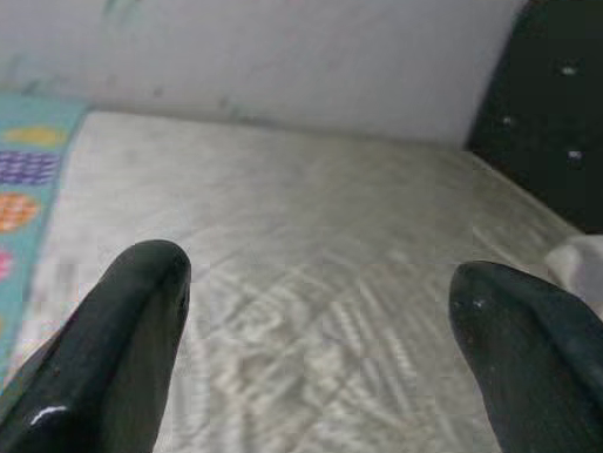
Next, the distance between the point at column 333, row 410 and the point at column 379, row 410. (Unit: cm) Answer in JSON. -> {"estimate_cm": 6.0}
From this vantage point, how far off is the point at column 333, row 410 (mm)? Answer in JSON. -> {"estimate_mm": 569}
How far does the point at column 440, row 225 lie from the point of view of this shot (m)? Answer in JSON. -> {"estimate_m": 1.085}
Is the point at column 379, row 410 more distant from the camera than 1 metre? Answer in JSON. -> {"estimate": false}
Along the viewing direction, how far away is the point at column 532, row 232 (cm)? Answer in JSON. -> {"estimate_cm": 117.6}
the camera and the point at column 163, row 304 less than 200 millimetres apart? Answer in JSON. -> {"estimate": true}
